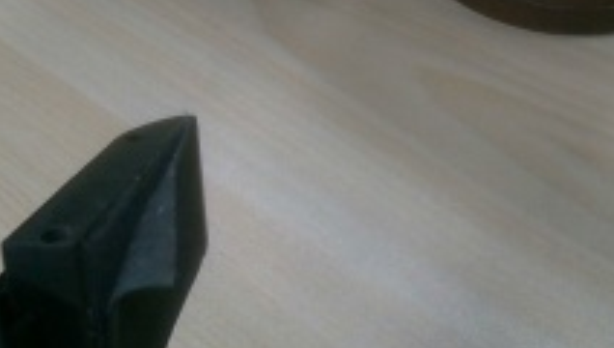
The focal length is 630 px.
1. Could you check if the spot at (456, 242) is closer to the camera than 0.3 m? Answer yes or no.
Yes.
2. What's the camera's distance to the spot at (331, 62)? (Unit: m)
0.198 m.
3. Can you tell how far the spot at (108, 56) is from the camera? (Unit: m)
0.216 m.
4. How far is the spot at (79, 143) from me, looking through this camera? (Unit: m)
0.196 m.
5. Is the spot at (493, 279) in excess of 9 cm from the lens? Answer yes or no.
Yes.
